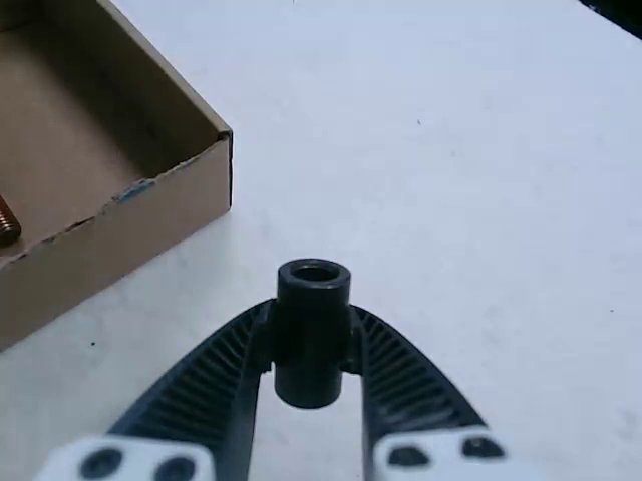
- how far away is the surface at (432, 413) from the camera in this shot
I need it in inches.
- 3.5 inches
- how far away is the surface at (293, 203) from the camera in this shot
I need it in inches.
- 8.6 inches
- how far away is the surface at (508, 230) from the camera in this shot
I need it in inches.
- 9.1 inches
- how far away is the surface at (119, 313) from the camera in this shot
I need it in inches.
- 7.2 inches
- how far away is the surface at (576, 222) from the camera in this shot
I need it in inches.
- 9.4 inches
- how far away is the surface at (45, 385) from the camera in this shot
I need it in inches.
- 6.6 inches
